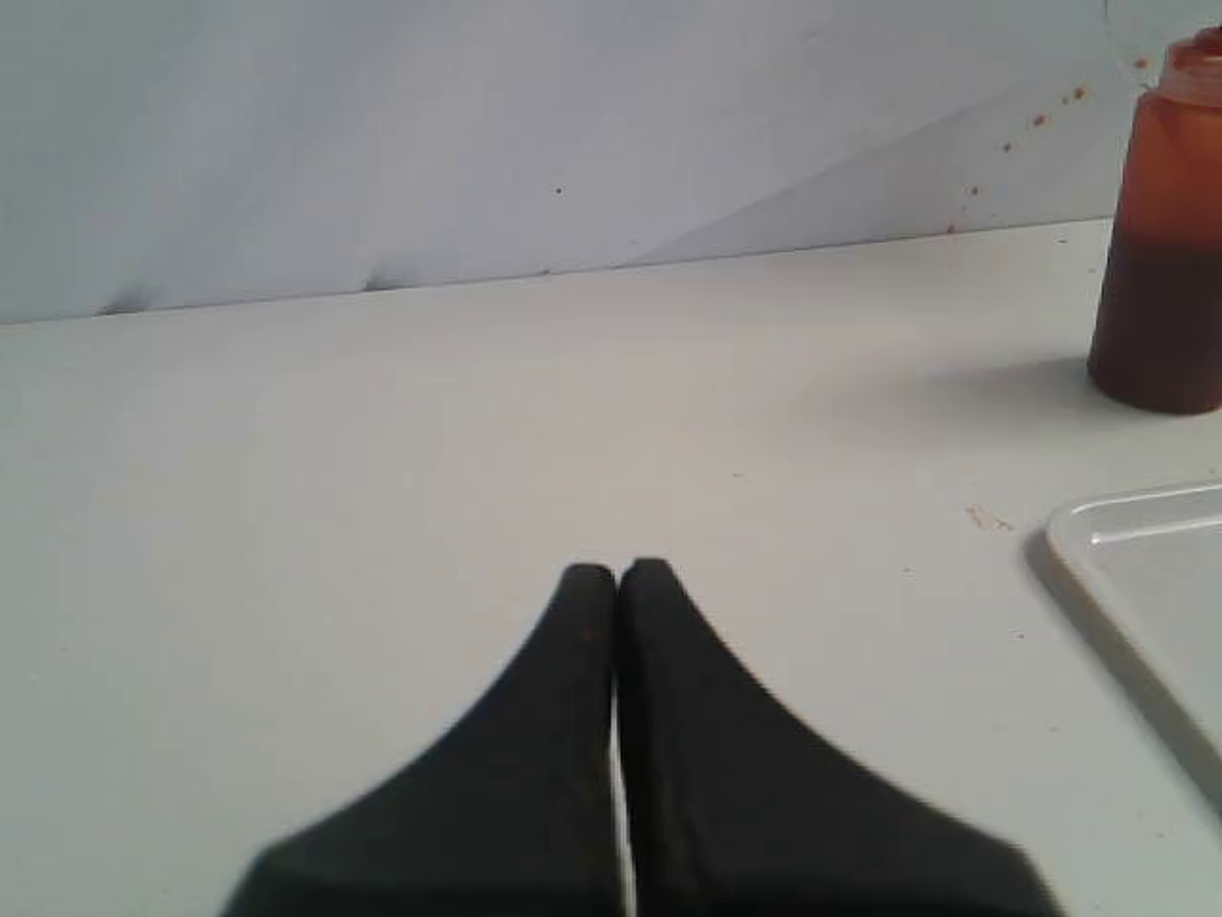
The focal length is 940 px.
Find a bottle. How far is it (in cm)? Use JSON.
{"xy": [1158, 249], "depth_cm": 42.8}
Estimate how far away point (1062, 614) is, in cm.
36.1
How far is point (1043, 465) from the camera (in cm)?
44.2
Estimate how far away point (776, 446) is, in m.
0.47
